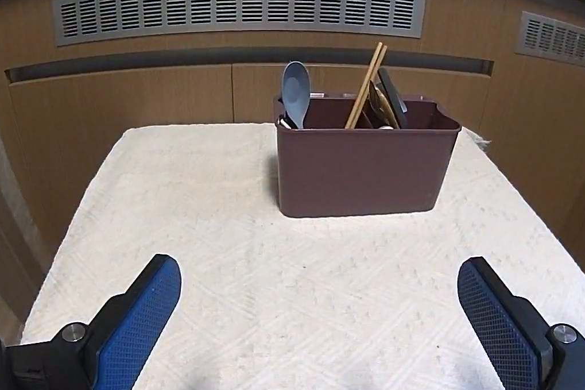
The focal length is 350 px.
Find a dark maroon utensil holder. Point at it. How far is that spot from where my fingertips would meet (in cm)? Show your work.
Where the fingertips would meet: pixel (316, 247), depth ≈ 13.1 cm
Dark maroon utensil holder: pixel (333, 170), depth ≈ 33.9 cm
Ahead = object depth − fingertip depth = 33.9 − 13.1 = 20.8 cm
Right of the fingertips ≈ 1.6 cm
Down from the fingertips ≈ -2.1 cm
Straight-line distance = √(ahead² + right² + down²) = √(20.8² + 1.6² + (-2.1)²) = 21.0 cm
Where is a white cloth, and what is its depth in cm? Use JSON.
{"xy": [317, 370], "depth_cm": 22.2}
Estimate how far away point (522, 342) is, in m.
0.07
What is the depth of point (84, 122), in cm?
51.5
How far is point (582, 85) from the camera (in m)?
0.59
